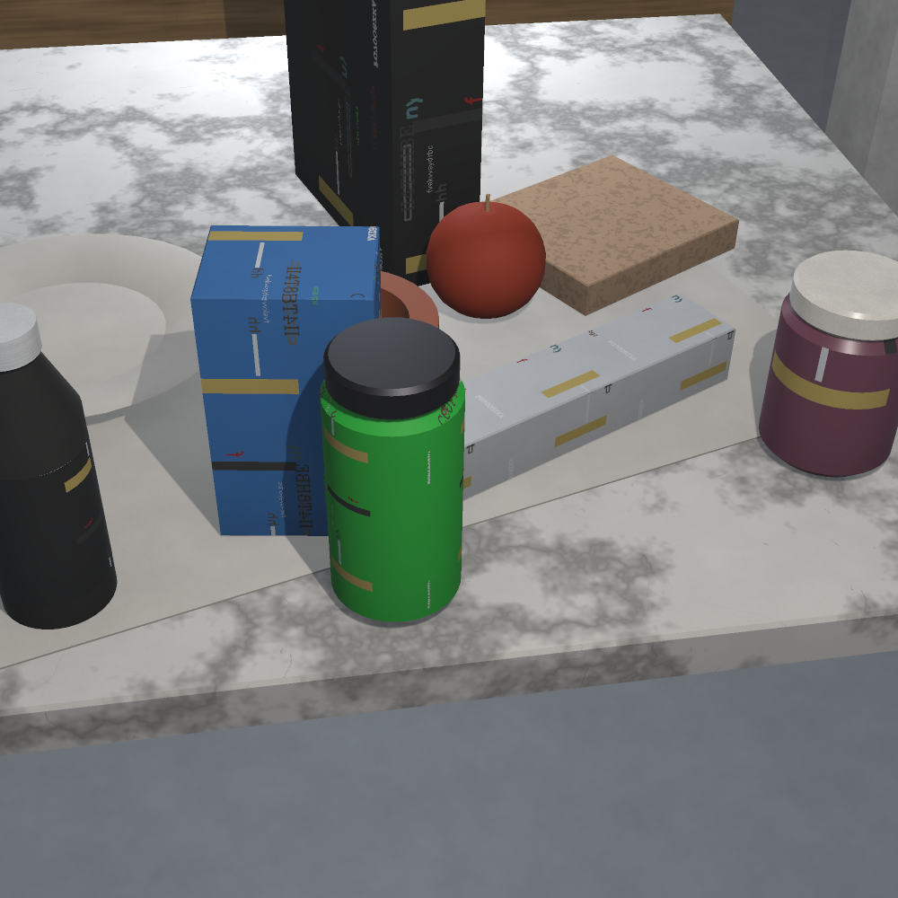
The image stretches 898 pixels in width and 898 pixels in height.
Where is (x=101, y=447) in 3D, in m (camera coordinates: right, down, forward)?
(-0.181, -0.001, 0.694)

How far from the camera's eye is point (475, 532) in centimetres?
64.8

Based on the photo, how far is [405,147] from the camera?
761 millimetres

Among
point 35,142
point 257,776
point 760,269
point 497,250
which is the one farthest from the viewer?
point 257,776

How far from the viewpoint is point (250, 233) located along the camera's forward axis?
0.60 metres

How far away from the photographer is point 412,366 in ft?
1.73

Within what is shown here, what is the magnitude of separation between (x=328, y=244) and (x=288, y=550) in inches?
5.79

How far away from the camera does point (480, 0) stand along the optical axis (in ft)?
2.39

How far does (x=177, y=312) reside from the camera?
78.4 cm

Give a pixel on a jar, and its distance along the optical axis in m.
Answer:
(393, 467), 0.535 m

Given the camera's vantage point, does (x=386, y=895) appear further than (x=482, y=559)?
Yes

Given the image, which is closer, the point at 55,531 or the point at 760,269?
the point at 55,531

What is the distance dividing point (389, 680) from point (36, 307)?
356 mm

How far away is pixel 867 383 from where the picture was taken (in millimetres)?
638

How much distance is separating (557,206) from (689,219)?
0.09 m

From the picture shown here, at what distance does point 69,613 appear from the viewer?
0.59 metres

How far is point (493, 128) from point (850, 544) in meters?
0.49

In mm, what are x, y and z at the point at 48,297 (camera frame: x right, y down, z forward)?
(-241, -91, 801)
